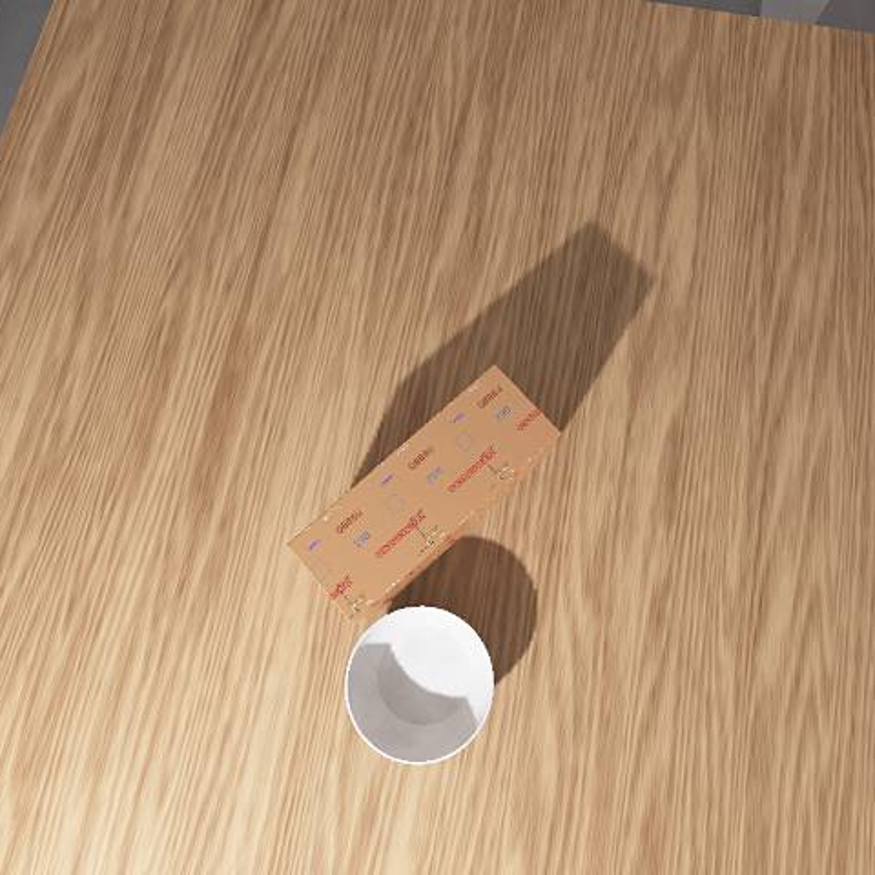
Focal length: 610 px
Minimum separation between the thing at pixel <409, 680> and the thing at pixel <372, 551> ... 8 millimetres
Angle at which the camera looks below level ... 77 degrees
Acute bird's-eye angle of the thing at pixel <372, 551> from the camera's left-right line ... 42 degrees
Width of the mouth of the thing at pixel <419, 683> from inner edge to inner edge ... 124 millimetres
